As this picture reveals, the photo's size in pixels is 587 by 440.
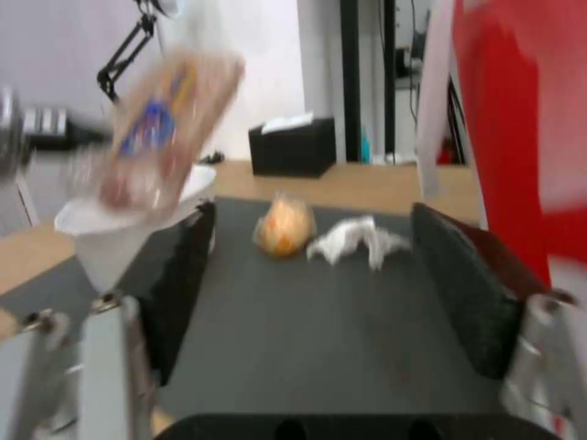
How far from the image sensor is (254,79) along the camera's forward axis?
0.88 metres

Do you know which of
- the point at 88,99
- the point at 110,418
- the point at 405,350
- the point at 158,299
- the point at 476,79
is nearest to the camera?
the point at 110,418

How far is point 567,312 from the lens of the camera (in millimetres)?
71

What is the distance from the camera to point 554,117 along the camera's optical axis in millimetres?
127

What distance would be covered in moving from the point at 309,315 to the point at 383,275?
10.9cm

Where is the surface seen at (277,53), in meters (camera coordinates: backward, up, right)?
(-0.822, 0.342, -0.048)

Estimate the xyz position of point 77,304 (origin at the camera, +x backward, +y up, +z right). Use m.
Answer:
(-0.420, -0.091, -0.308)

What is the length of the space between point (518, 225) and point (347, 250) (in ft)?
0.88

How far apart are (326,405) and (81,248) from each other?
1.118 feet

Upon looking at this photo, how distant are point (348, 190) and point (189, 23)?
679 millimetres

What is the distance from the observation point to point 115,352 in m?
0.07

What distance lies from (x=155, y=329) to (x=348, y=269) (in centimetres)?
33.9

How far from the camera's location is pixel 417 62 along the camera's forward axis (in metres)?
1.93

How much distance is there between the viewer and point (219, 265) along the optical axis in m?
0.45

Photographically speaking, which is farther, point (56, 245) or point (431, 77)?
point (56, 245)

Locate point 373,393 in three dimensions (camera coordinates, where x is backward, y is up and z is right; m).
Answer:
(-0.256, -0.114, 0.068)

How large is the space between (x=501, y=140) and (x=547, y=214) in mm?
39

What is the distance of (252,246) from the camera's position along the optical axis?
487 mm

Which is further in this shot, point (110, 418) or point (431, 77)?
point (431, 77)

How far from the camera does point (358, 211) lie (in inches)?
21.73

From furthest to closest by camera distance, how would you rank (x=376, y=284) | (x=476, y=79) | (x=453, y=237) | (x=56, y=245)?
(x=56, y=245), (x=376, y=284), (x=476, y=79), (x=453, y=237)

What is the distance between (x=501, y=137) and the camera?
6.37 inches
